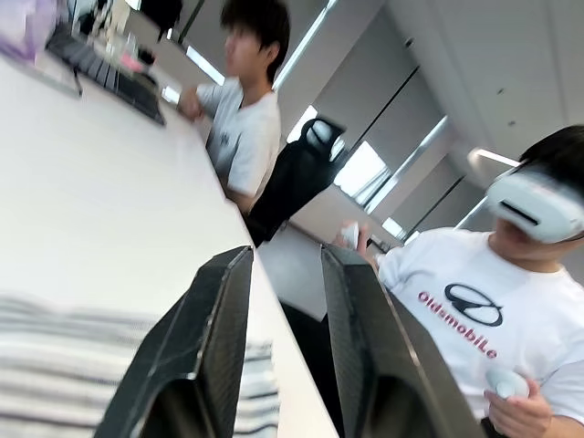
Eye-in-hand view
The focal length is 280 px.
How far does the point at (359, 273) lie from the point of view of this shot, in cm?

It's about 7.2 cm away.

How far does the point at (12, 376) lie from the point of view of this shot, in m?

0.138 m, roughly.

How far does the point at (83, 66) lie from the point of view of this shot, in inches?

25.8 in.

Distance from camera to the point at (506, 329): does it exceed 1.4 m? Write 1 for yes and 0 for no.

0

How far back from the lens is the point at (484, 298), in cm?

It's 61.4 cm away.

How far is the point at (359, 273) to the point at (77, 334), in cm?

The distance is about 19.5 cm.

